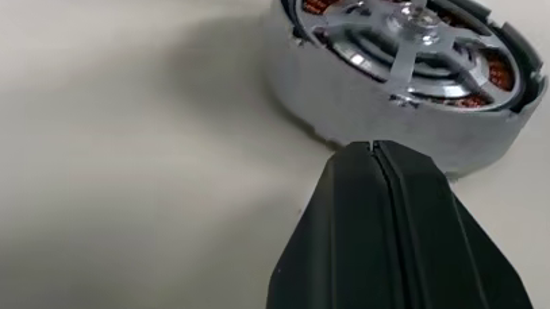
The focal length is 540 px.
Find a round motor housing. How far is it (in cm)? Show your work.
Pixel: (380, 58)
Opposite edges: (265, 29), (537, 105)
Apparent size = √((537 - 265)² + (105 - 29)²) = 282 px
True size ≈ 8.7 cm
Distance from the camera = focal length · true size / apparent size = 540 · 8.7 / 282 = 16.7 cm
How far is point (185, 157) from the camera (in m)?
0.135
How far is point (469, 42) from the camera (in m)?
0.173
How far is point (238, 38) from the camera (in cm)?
18.4
